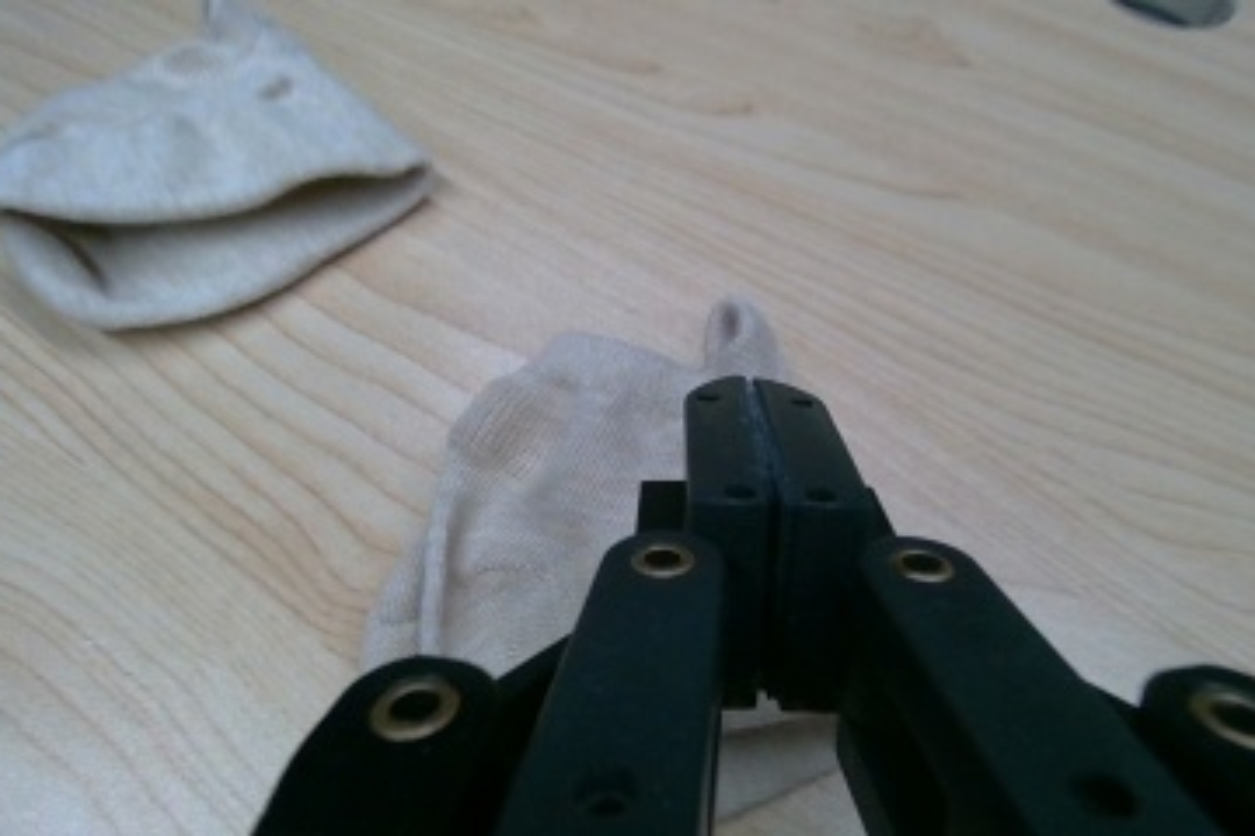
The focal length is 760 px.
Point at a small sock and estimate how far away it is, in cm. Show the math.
Pixel: (196, 175)
Edges: (27, 283), (339, 86)
Span in pixels = sqrt((339 - 27)^2 + (283 - 86)^2) = 369 px
Physical span: about 8.3 cm
Depth = focal length * physical span / span in pixels = 760 * 8.3 / 369 = 17.1 cm
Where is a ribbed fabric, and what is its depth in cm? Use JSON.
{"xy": [566, 433], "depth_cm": 13.0}
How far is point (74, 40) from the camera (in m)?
0.225
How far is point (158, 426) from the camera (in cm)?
15.8
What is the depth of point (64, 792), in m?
0.122
